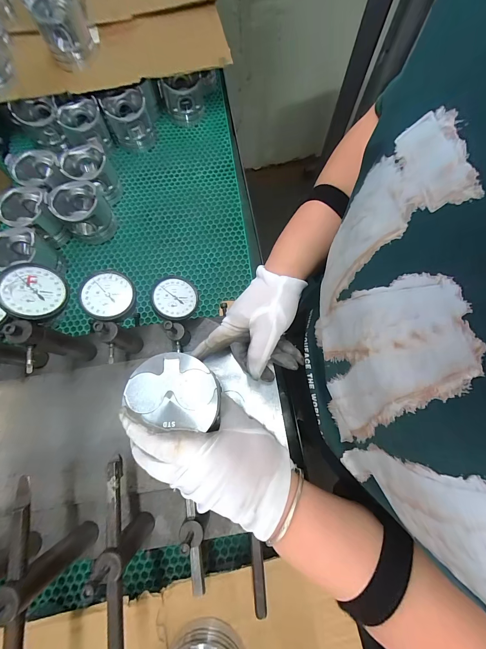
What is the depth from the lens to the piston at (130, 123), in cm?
59.0
